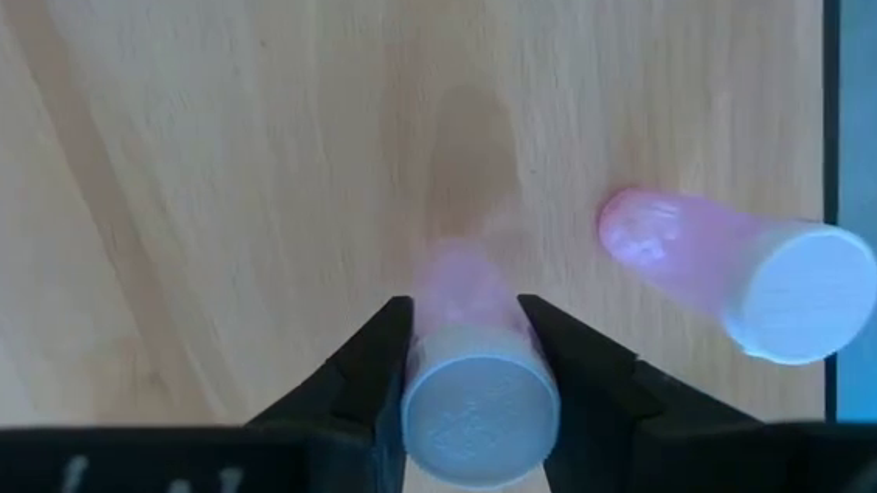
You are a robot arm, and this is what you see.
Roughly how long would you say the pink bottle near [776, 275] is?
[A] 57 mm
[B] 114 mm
[A]
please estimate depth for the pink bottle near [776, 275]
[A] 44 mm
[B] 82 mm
[B]
